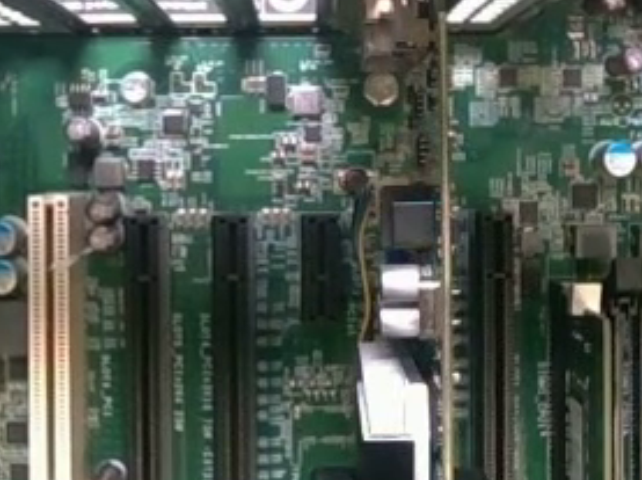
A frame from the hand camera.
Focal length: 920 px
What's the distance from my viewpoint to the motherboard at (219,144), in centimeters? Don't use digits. Twenty-two centimetres
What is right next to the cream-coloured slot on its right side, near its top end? Two round capacitors
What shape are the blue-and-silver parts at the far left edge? Round, like short cylinders
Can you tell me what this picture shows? It shows a close view of a green circuit board with long expansion slots, small chips, capacitors and a card standing upright in it.
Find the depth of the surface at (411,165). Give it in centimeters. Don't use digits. Twenty-two centimetres
